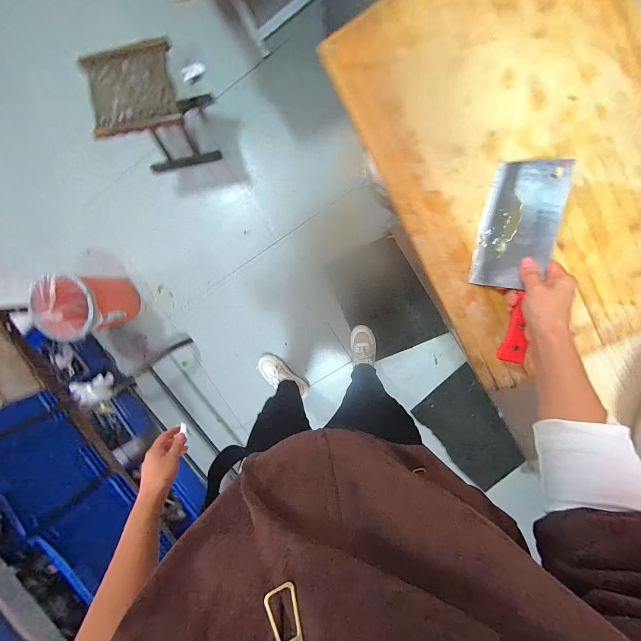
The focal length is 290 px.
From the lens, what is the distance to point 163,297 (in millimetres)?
1264

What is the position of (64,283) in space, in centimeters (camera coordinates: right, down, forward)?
(-93.9, -13.5, 105.0)

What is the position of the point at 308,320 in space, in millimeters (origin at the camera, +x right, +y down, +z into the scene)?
(-53, -1, 1233)

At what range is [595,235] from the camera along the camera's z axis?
393 millimetres

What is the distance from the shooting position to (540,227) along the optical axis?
0.378 m

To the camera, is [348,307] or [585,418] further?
[348,307]

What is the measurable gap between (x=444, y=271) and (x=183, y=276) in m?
1.145

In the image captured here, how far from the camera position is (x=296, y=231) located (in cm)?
117.6

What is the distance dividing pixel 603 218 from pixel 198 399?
4.532 ft

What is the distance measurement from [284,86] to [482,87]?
3.315 feet

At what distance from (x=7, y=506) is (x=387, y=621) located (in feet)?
4.355

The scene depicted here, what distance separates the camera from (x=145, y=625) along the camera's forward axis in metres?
0.161

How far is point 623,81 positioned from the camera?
360mm

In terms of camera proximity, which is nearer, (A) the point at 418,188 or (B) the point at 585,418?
(B) the point at 585,418

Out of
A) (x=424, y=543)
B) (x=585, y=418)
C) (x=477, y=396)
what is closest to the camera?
(x=424, y=543)

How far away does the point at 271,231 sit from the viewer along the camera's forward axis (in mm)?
1182

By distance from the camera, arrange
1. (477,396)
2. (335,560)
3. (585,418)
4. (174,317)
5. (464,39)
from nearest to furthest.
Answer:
(335,560) → (585,418) → (464,39) → (477,396) → (174,317)

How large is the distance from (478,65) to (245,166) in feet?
3.193

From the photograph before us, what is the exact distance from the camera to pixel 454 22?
1.233ft

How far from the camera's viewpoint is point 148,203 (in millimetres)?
1236

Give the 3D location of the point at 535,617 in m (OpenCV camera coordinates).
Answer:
(0.094, 0.130, 0.126)

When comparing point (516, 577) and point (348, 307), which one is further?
point (348, 307)

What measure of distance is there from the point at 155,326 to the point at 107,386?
1.240 ft
